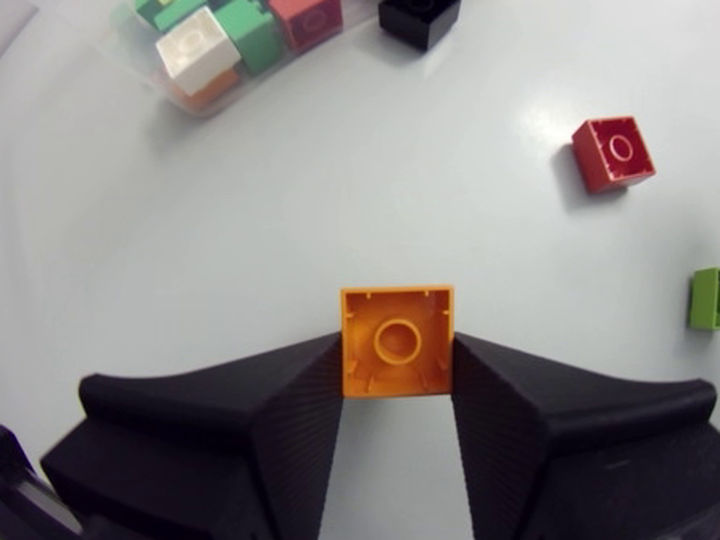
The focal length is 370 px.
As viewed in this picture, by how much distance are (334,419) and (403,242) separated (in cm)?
8.6

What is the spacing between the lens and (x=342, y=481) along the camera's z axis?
0.483 feet

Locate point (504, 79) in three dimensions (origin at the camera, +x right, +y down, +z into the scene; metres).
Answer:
(0.074, -0.098, 0.160)

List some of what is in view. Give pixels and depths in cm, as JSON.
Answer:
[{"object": "orange brick", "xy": [398, 340], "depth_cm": 10.3}]

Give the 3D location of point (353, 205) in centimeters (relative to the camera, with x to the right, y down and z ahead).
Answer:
(-0.3, -2.8, 16.0)

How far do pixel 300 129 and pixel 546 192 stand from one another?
12.2 cm

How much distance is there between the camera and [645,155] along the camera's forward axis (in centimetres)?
12.8

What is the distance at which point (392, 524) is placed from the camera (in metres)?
0.142

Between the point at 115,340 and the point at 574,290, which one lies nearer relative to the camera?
the point at 574,290

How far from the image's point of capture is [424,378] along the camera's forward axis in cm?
10.2

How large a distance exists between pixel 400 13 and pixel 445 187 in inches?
3.62

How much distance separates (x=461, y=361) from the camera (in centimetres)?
8.9

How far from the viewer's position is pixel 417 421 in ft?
0.482

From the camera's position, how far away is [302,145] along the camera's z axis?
16.6 cm

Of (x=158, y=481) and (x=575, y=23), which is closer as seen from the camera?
(x=158, y=481)

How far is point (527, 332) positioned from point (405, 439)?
0.071 metres

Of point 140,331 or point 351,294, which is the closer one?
point 351,294

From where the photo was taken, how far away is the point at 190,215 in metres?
0.168
